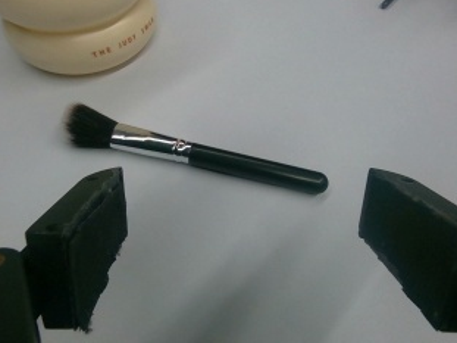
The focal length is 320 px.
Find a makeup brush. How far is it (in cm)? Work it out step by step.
Pixel: (96, 131)
Opposite edges: (66, 121), (317, 193)
Apparent size = √((317 − 66)² + (193 − 121)²) = 261 px
True size ≈ 14.4 cm
Distance = focal length × true size ÷ apparent size = 320 × 14.4 ÷ 261 = 17.7 cm
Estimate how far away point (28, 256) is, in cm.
6.3
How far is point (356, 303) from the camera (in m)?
0.14
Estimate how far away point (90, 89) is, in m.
0.21
